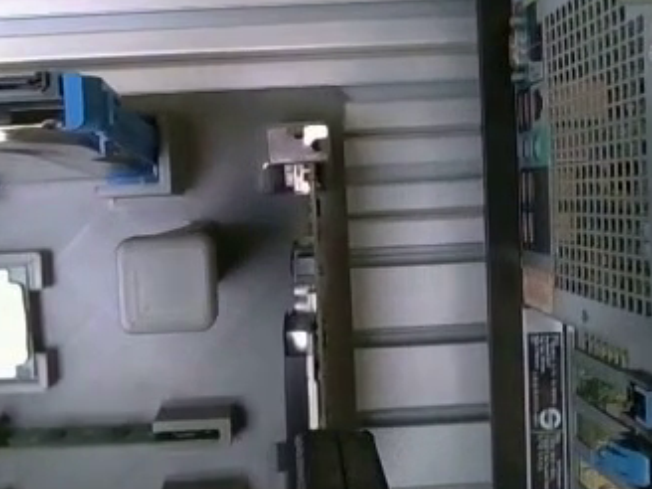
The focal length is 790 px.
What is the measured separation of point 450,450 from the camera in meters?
0.39

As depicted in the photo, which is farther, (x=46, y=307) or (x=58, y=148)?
(x=46, y=307)

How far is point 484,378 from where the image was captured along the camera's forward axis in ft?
1.28

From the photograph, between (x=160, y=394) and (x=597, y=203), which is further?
(x=160, y=394)

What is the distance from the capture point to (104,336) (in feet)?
1.21

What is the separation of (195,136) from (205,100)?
1.8cm

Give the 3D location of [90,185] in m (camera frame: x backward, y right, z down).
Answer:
(-0.364, -0.111, -0.028)

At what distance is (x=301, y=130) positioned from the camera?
25.7 cm

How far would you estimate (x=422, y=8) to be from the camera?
377 millimetres

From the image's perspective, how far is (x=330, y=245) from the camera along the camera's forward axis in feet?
1.24

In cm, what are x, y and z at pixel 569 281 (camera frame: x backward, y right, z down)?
(-31.1, 9.4, 1.4)

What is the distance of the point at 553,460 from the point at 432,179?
0.466 feet

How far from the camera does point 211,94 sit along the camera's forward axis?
36.9 centimetres

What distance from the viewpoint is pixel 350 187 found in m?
0.38

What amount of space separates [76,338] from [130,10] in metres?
0.16

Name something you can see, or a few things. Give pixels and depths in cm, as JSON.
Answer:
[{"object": "grey tray", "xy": [241, 362], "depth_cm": 37.5}]

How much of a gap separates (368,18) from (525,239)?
0.13 metres
